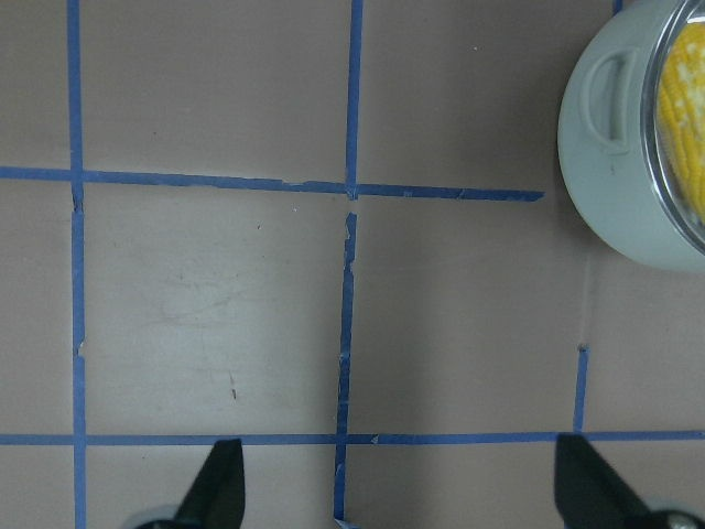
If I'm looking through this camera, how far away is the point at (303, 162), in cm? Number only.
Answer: 45.8
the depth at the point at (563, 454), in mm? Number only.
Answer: 139
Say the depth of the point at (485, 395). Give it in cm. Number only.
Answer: 50.0
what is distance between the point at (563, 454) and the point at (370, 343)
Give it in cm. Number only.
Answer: 34.7
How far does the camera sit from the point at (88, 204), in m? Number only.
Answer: 0.443
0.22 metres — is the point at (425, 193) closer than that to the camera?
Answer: No.
